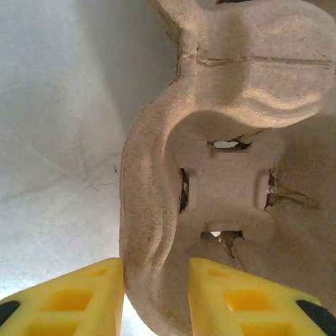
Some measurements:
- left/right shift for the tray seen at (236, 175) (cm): right by 4
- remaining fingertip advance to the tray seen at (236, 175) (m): 0.06
